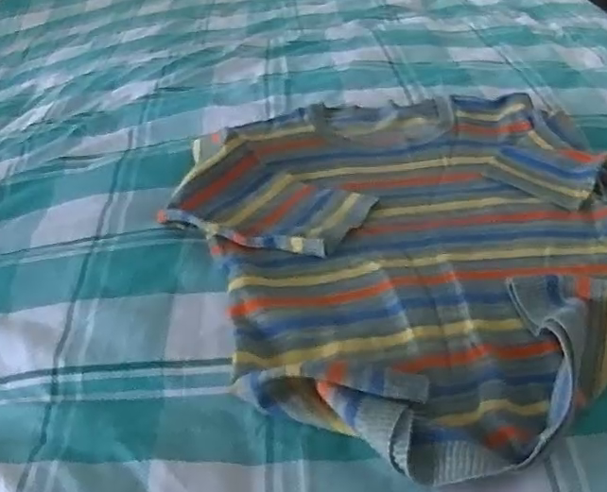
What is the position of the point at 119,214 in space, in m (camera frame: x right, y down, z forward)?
(-0.179, -0.036, 0.557)

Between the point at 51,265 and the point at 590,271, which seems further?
the point at 51,265

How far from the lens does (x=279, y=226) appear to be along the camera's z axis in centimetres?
51.1

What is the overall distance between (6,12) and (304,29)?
925 mm

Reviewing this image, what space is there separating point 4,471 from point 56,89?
0.73m

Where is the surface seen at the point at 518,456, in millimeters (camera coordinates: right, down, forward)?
(126, 117, 305)

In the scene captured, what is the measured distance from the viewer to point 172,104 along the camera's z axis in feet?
2.43

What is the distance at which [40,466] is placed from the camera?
13.10 inches

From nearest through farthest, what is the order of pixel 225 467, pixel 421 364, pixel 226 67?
pixel 225 467
pixel 421 364
pixel 226 67

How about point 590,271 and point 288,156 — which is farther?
point 288,156

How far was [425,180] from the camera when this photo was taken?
1.800 feet

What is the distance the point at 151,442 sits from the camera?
1.136 ft

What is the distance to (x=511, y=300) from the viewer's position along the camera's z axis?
0.41 metres

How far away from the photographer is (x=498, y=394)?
34.2 centimetres

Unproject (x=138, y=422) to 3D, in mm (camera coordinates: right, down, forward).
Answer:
(-110, 113, 360)

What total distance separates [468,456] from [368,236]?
0.751 feet

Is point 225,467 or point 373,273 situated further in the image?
point 373,273

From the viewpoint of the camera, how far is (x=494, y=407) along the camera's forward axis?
33.3 centimetres

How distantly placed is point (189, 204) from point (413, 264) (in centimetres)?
21.0

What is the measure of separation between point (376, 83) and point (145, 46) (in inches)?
18.97

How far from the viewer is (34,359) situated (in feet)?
1.37

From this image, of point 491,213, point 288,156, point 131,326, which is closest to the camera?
point 131,326

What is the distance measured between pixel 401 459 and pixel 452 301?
149 millimetres
